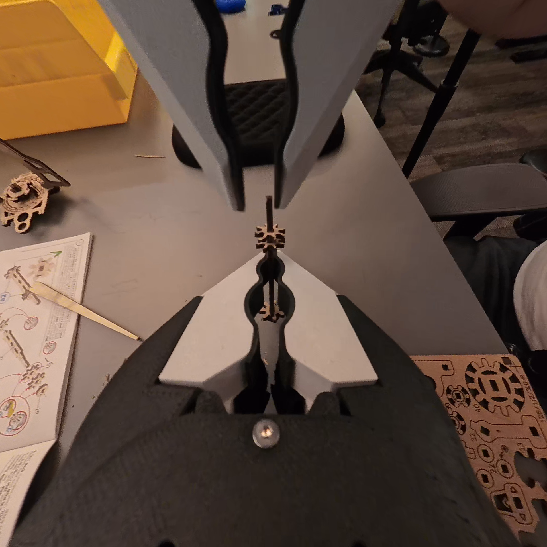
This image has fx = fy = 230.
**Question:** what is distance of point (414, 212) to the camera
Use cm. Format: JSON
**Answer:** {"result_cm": 20.0}

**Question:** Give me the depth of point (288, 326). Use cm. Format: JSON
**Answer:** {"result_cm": 8.2}

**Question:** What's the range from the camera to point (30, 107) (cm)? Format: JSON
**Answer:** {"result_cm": 24.4}

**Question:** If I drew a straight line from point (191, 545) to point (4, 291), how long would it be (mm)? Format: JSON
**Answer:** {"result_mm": 249}

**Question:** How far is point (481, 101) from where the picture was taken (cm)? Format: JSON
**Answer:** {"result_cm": 141.1}

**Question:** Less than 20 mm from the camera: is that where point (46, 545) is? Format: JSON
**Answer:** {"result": false}

